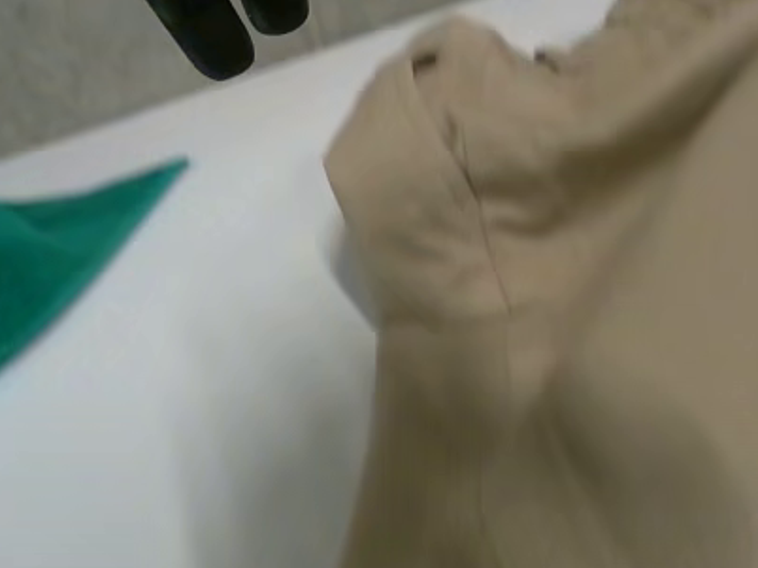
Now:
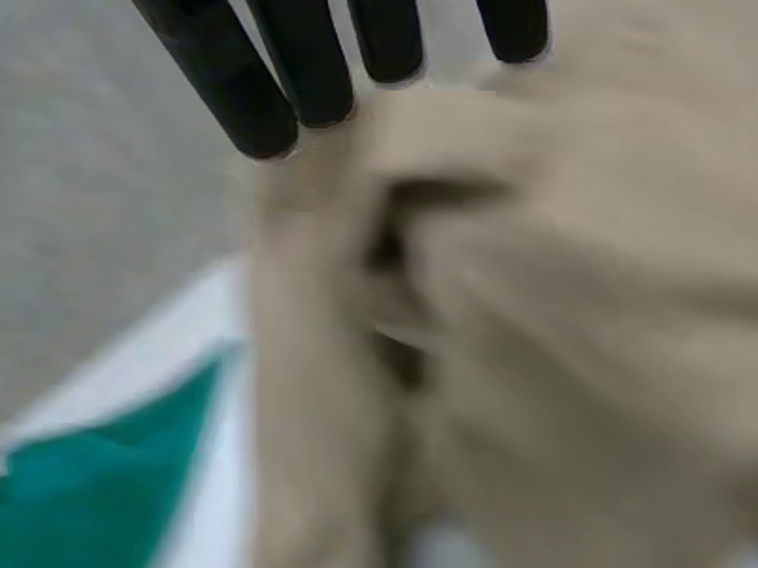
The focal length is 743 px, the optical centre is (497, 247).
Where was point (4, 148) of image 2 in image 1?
out of view
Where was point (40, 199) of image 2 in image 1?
out of view
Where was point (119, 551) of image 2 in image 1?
out of view
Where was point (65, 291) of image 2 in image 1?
[34, 63]
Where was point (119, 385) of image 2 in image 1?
[58, 176]
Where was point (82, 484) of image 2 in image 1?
out of view
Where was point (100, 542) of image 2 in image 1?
out of view
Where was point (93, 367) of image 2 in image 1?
[39, 152]
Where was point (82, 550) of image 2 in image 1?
out of view
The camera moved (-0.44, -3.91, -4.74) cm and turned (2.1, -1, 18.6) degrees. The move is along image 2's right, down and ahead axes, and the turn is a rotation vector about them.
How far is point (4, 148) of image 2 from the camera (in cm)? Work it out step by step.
Same point in image 1: out of view, so can't triangulate
Estimated depth ≈ 58.1 cm
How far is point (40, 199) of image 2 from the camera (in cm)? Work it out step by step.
Same point in image 1: out of view, so can't triangulate
Estimated depth ≈ 60.3 cm
